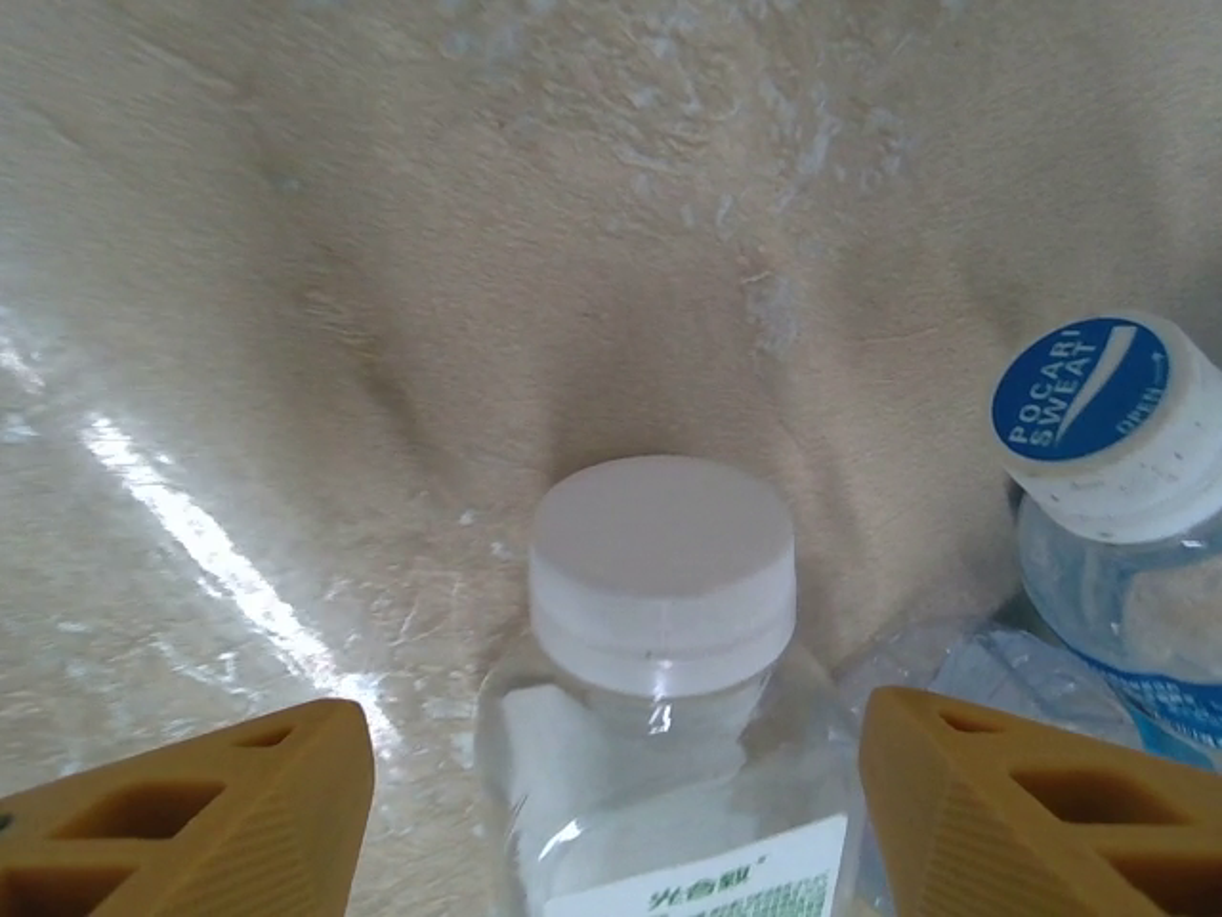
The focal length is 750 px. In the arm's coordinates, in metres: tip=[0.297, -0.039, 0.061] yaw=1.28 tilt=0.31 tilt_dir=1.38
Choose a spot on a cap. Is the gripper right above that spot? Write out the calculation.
Cap: at (663, 583)
Spot straight below the gripper: (593, 687)
Error right in the image ~ 0.009 m
Error up in the image ~ 0.015 m
Image right, in the arm's axes = (cos(yaw), sin(yaw)) = (cos(1.28), sin(1.28)) = (0.287, 0.958)
Image up, in the arm's axes = (-sin(yaw), cos(yaw)) = (-0.958, 0.287)
Move = error right * image right + error up * image up = 0.009 * (0.287, 0.958) + 0.015 * (-0.958, 0.287) = (-0.012, 0.013) m
Goal = tip + move = (0.297, -0.039) + (-0.012, 0.013) = (0.285, -0.026) m
Length of the move = sqrt((-0.012)**2 + 0.013**2) = 0.018 m
Lined up (within 0.02 m)? 0.018 < 0.02, so yes
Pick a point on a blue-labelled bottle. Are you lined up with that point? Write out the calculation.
Blue-labelled bottle: at (1110, 405)
Spot straight below the gripper: (593, 687)
Error right in the image ~ 0.073 m
Error up in the image ~ 0.033 m
Image right, in the arm's axes = (cos(yaw), sin(yaw)) = (cos(1.28), sin(1.28)) = (0.287, 0.958)
Image up, in the arm's axes = (-sin(yaw), cos(yaw)) = (-0.958, 0.287)
Move = error right * image right + error up * image up = 0.073 * (0.287, 0.958) + 0.033 * (-0.958, 0.287) = (-0.011, 0.079) m
Goal = tip + move = (0.297, -0.039) + (-0.011, 0.079) = (0.286, 0.040) m
Length of the move = sqrt((-0.011)**2 + 0.079**2) = 0.080 m
Lined up (within 0.02 m)? 0.080 >= 0.02, so no
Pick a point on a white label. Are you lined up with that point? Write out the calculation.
White label: at (778, 877)
Spot straight below the gripper: (593, 687)
Error right in the image ~ 0.030 m
Error up in the image ~ -0.045 m
Image right, in the arm's axes = (cos(yaw), sin(yaw)) = (cos(1.28), sin(1.28)) = (0.287, 0.958)
Image up, in the arm's axes = (-sin(yaw), cos(yaw)) = (-0.958, 0.287)
Move = error right * image right + error up * image up = 0.030 * (0.287, 0.958) + (-0.045) * (-0.958, 0.287) = (0.052, 0.016) m
Goal = tip + move = (0.297, -0.039) + (0.052, 0.016) = (0.349, -0.023) m
Length of the move = sqrt(0.052**2 + 0.016**2) = 0.054 m
Lined up (within 0.02 m)? 0.054 >= 0.02, so no
